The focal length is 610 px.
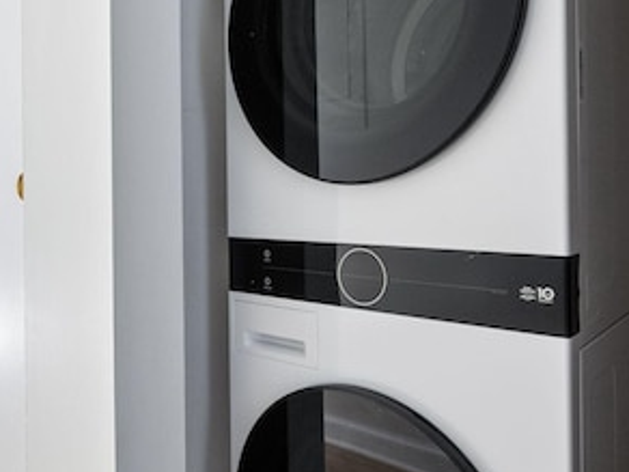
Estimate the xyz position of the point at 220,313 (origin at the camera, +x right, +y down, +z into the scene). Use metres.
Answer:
(-0.17, 0.14, 1.10)

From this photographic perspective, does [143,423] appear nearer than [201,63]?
Yes

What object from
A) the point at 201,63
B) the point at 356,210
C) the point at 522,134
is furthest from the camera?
the point at 201,63

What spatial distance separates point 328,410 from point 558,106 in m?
0.50

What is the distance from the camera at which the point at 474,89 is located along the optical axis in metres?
0.72

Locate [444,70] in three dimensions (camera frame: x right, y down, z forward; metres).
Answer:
(0.16, -0.21, 0.75)

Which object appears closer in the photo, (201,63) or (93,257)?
(93,257)

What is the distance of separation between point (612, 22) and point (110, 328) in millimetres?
810

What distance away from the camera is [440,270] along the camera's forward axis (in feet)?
2.52

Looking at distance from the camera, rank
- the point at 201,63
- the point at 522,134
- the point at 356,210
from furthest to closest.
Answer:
the point at 201,63 → the point at 356,210 → the point at 522,134

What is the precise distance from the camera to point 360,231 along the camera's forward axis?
32.8 inches

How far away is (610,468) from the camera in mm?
871

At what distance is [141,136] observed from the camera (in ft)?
2.57

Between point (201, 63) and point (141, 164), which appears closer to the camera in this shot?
point (141, 164)

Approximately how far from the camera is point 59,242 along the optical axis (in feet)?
2.72

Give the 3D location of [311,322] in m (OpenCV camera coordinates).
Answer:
(-0.01, 0.12, 0.89)

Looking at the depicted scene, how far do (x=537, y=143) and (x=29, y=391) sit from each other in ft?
2.54

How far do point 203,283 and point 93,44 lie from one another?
18.1 inches

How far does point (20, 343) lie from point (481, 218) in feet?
2.82

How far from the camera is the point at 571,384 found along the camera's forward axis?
27.7 inches

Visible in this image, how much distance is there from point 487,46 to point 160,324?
545 millimetres

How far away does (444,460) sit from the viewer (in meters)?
0.78

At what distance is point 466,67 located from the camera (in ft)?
2.38
